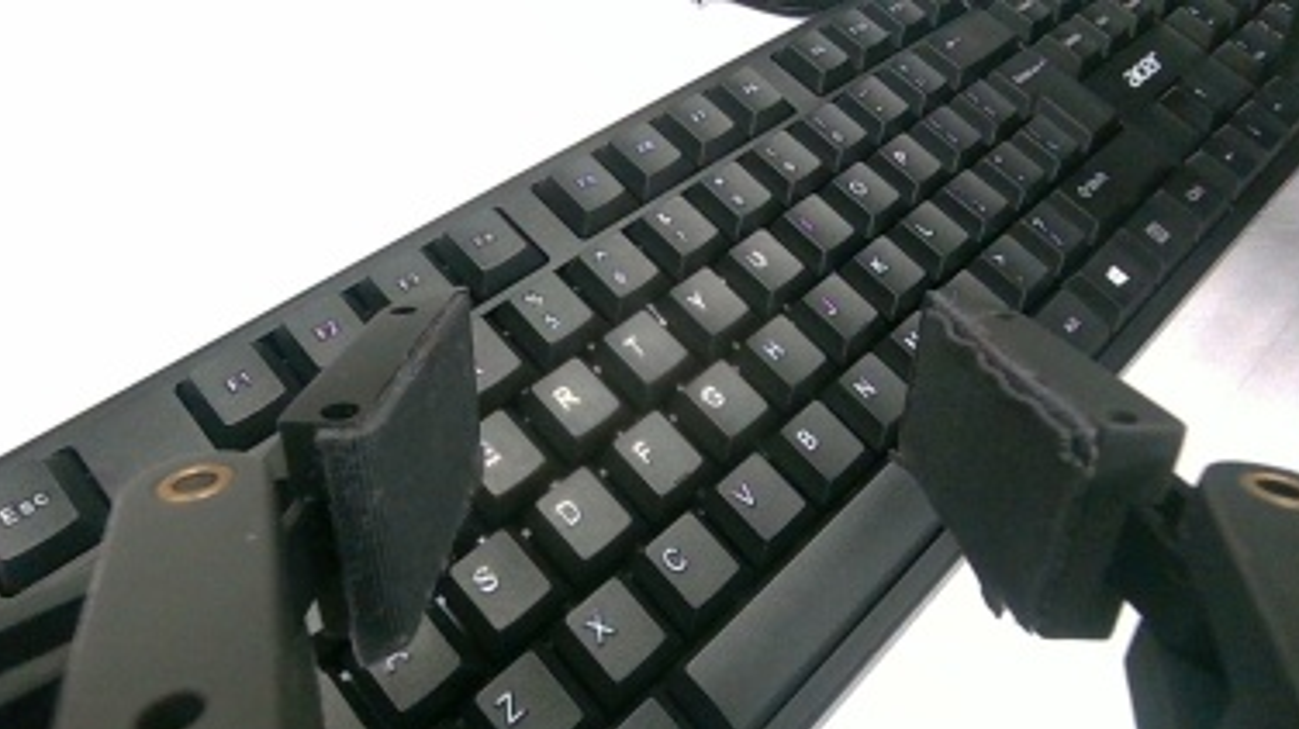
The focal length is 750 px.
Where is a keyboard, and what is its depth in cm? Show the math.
Position in the image: (730, 354)
Endpoints: (553, 160), (840, 685)
Apparent span = √((840 - 553)² + (685 - 160)²) = 598 px
Real span ≈ 13.0 cm
Depth = focal length × real span / apparent span = 750 × 13.0 / 598 = 16.3 cm
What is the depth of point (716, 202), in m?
0.175
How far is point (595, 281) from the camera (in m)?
0.160
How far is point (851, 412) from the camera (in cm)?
15.6
